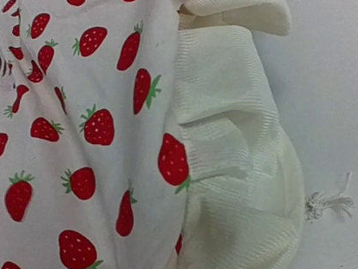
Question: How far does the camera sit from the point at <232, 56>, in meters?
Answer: 0.122 meters

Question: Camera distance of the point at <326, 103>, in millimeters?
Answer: 227 millimeters

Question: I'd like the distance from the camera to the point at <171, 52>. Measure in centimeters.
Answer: 11.7 centimeters

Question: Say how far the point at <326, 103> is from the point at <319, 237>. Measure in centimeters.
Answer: 11.1 centimeters

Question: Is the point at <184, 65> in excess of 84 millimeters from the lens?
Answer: Yes

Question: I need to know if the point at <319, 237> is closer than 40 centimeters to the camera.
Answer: Yes

